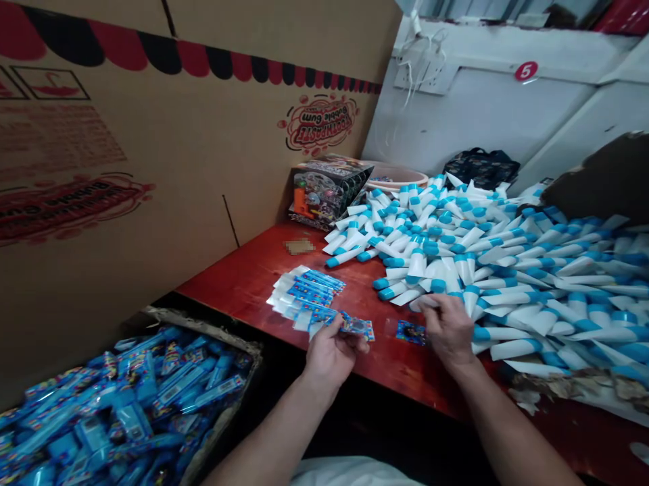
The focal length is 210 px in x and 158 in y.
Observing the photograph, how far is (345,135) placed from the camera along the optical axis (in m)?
0.696

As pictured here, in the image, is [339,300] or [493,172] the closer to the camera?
[339,300]

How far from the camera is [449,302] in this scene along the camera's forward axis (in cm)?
30.0

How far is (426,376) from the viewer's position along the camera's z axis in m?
0.327

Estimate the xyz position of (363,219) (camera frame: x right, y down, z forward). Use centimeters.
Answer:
(11.3, -9.1, 60.9)

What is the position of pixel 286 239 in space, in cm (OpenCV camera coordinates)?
(-9.9, -1.4, 57.9)

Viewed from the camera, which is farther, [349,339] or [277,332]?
[277,332]

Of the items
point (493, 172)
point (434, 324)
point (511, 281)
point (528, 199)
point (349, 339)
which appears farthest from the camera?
point (493, 172)

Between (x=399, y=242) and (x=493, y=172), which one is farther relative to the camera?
(x=493, y=172)

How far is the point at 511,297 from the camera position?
384 millimetres

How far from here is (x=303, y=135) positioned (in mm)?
502

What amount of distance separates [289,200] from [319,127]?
251 millimetres

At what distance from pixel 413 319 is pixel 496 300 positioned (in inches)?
6.70

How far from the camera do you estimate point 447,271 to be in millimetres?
460

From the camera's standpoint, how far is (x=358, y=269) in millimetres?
511

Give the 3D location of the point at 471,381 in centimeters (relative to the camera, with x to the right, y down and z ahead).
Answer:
(19.2, 24.1, 25.9)

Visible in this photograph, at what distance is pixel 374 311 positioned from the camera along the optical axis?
1.387 ft

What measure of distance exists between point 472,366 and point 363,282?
261mm

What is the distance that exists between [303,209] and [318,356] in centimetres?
46.2

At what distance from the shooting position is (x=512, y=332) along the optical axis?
0.349 m

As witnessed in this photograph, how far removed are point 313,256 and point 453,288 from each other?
0.322m

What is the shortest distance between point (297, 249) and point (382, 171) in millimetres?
624

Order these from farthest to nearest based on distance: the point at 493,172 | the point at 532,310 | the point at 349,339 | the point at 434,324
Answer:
the point at 493,172, the point at 532,310, the point at 349,339, the point at 434,324
